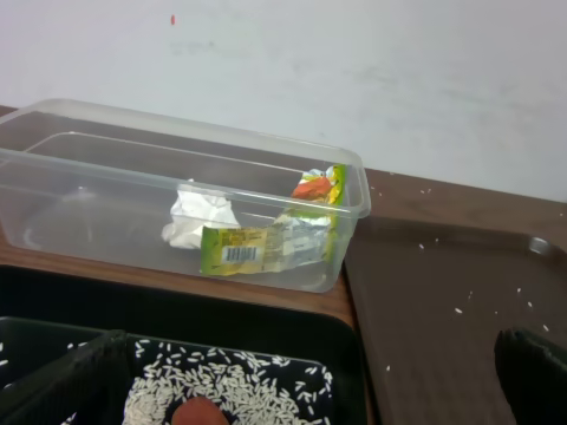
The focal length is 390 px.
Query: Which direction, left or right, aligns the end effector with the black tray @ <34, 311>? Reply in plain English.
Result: With the gripper as reference, the black tray @ <34, 311> sits to the left.
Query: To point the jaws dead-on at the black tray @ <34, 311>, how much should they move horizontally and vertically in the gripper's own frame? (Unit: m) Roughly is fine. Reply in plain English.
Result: The alignment correction needed for the black tray @ <34, 311> in the end effector's frame is 0.20 meters left and 0.11 meters down.
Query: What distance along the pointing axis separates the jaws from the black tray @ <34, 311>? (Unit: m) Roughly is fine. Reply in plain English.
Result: Ignoring sideways offset, the black tray @ <34, 311> is ahead of the fingertips along the tool axis by 0.14 meters.
